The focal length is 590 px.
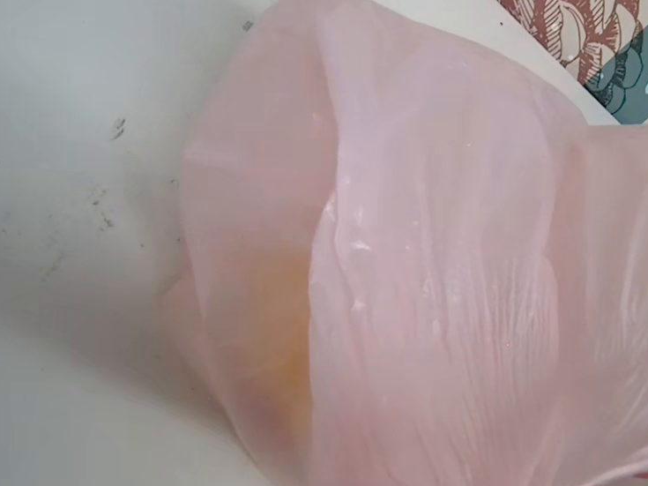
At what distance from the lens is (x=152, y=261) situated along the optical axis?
27.8 cm

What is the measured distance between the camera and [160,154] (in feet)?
0.99

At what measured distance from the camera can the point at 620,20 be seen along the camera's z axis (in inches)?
22.03

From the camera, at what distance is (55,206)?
0.27 meters

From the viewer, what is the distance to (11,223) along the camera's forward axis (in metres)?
0.26

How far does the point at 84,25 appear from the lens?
0.31 m

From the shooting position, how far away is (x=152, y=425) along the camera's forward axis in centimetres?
25.1

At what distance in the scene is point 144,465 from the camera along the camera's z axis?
0.24 m

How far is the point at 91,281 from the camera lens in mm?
264
